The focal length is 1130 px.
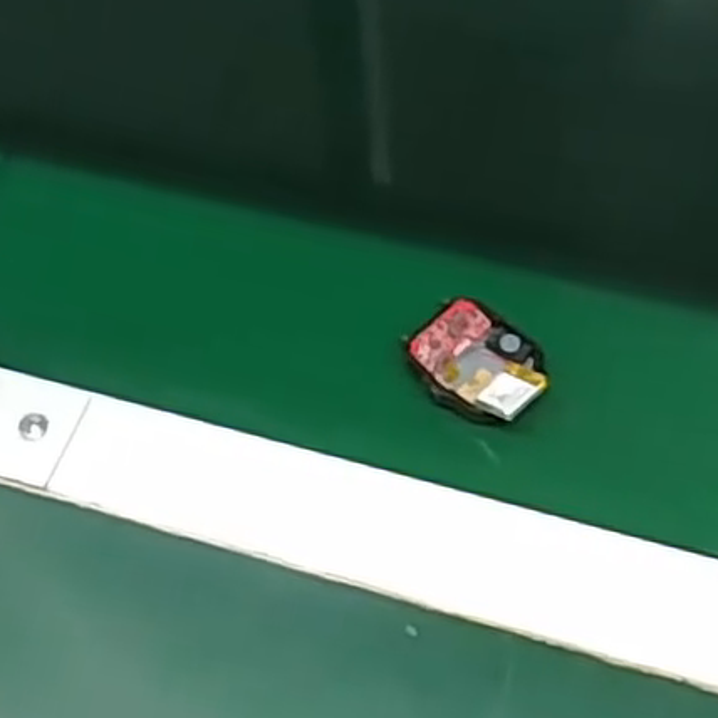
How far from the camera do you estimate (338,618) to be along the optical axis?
358 mm

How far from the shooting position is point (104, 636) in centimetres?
36.0

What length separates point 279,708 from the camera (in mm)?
348

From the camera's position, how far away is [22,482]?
388 millimetres

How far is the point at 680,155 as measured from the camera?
0.513 metres

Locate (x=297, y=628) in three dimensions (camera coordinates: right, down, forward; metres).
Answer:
(-0.019, 0.084, 0.358)

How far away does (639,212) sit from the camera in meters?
0.515

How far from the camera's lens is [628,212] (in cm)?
51.5

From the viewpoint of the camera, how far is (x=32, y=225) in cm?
46.2

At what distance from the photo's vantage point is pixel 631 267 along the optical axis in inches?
20.06
